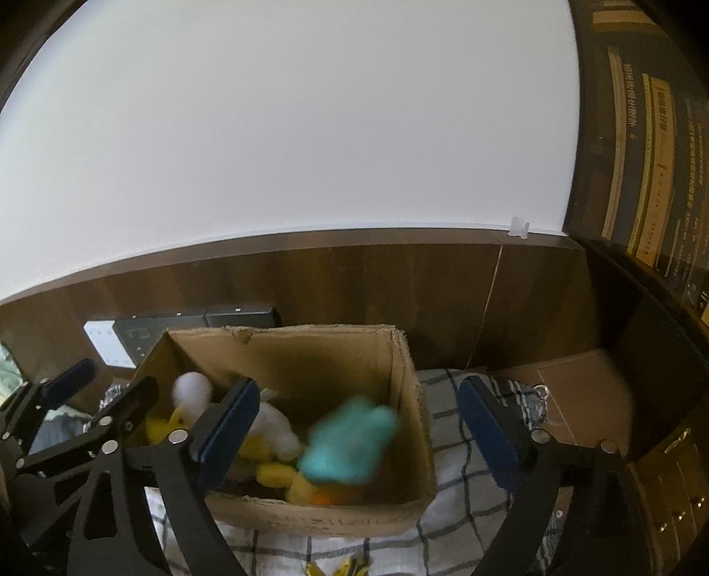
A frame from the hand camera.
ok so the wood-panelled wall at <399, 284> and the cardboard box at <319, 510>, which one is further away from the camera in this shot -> the wood-panelled wall
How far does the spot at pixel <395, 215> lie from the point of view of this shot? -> ~27.7 cm
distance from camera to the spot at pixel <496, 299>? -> ~29.5 cm
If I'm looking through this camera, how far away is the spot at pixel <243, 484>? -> ~22.1 cm
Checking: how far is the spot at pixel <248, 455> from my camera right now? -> ~19.0 cm
